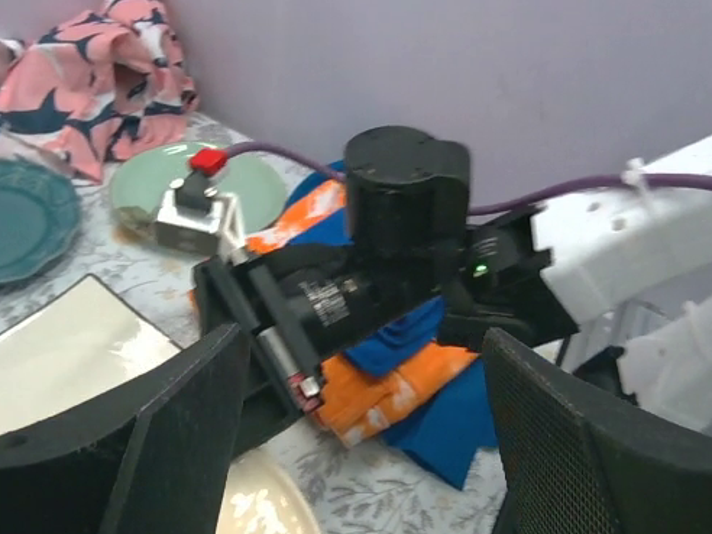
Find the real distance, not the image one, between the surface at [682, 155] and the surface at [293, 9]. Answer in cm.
Around 54.7 centimetres.
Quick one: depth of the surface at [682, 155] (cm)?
29.7 centimetres, roughly.
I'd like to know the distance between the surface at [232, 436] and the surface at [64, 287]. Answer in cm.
They're about 49.8 centimetres apart.
